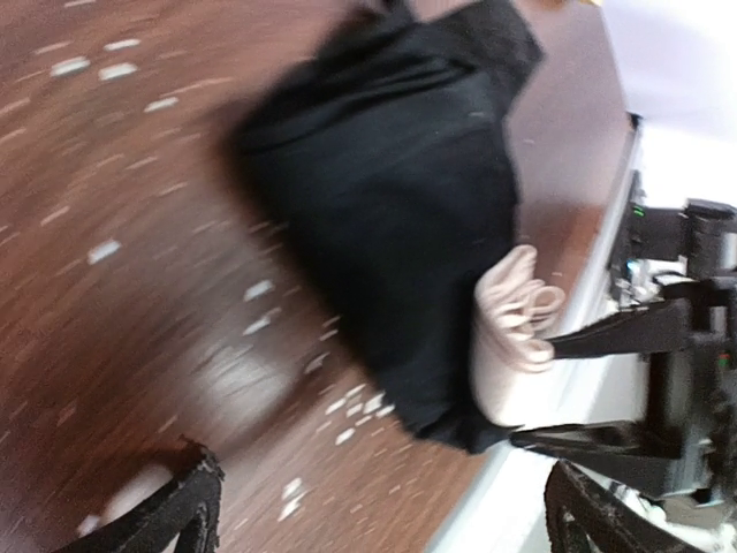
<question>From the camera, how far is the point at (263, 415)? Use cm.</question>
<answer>10.5 centimetres</answer>
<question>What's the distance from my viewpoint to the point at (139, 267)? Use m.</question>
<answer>0.079 metres</answer>
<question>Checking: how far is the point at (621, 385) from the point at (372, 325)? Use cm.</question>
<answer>51.3 centimetres</answer>
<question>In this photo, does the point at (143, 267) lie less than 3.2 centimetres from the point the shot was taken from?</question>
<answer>No</answer>
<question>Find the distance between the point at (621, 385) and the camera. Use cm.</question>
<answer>47.3 centimetres</answer>
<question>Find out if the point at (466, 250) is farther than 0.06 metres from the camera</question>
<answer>Yes</answer>
